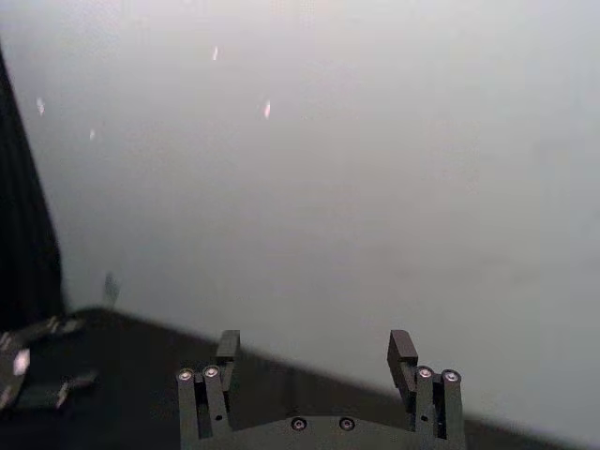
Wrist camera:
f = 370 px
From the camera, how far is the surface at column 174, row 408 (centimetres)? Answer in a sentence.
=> The camera is separated from the surface at column 174, row 408 by 46 cm.
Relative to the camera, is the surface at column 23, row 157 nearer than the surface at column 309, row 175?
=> No.
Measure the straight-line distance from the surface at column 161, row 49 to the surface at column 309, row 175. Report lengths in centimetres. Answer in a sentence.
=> The surface at column 161, row 49 and the surface at column 309, row 175 are 32 cm apart.
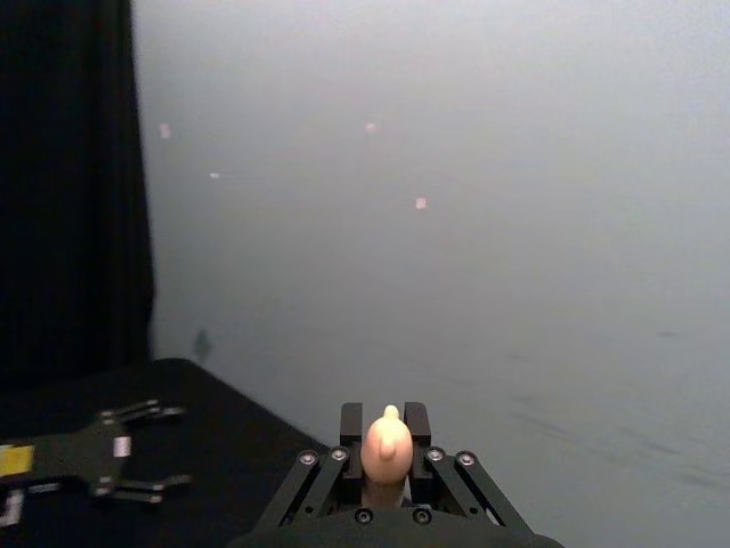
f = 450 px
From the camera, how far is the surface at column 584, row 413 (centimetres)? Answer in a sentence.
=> The camera is separated from the surface at column 584, row 413 by 40 cm.
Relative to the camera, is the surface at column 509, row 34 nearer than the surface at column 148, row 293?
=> Yes.
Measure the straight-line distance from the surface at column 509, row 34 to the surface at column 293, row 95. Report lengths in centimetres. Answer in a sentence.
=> The surface at column 509, row 34 and the surface at column 293, row 95 are 31 cm apart.
